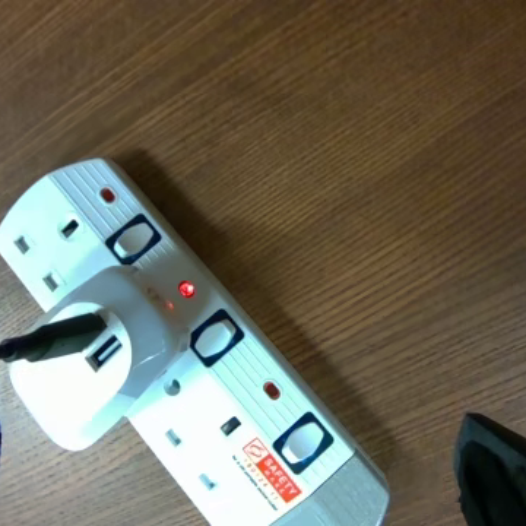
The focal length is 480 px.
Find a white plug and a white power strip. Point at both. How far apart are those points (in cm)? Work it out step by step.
White plug: at (81, 387), depth ≈ 17.0 cm
White power strip: at (269, 466), depth ≈ 18.7 cm
Gap across the image ≈ 7.8 cm
Depth gap = 18.7 - 17.0 = 1.7 cm
Distance = √(gap across the image² + depth gap²) = √(7.8² + 1.7²) = 8.0 cm
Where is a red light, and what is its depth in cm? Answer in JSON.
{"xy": [184, 287], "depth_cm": 20.0}
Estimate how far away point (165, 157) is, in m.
0.222
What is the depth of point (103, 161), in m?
0.211
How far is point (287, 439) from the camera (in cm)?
18.7
